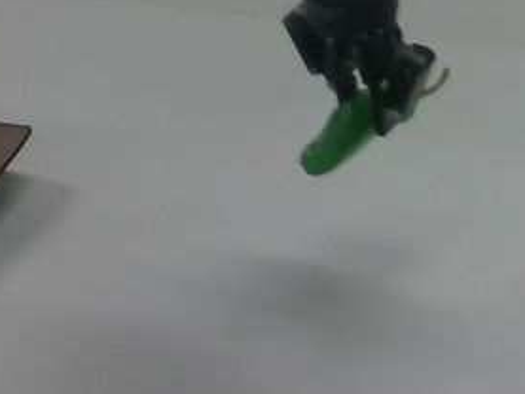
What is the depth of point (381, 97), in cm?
92.1
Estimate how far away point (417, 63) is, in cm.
87.4
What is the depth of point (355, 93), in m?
0.976
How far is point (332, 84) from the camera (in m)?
0.952
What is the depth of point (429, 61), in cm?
88.2
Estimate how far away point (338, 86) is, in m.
0.960
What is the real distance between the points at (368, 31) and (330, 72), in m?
0.093
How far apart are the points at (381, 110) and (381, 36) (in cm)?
8.5
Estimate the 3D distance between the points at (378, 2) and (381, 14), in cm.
1.3
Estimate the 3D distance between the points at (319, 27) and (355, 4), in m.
0.040
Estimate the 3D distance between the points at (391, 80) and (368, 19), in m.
0.092
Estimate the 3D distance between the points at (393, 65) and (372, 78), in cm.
2.6
